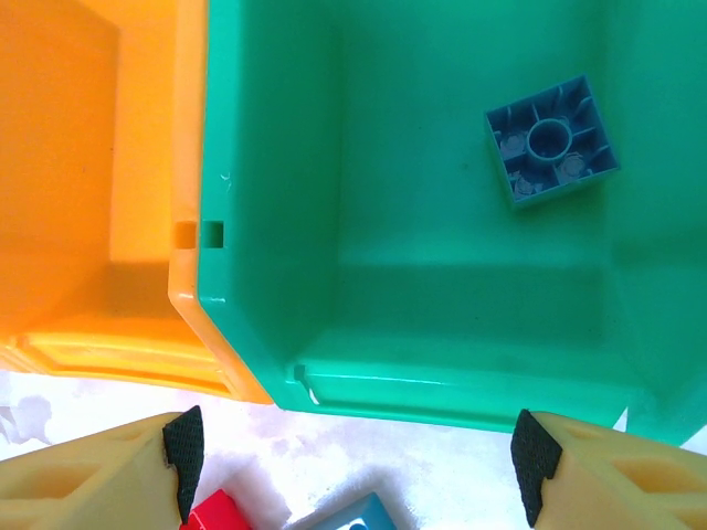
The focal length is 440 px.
The gap from the gripper tips to the red lego seen at (221, 513) is around 0.12 m.
Relative to my fingers, the green container seen at (443, 276) is on my right.
Depth-wise, along the approach, the green container seen at (443, 276) lies in front of the fingers by 0.08 m.
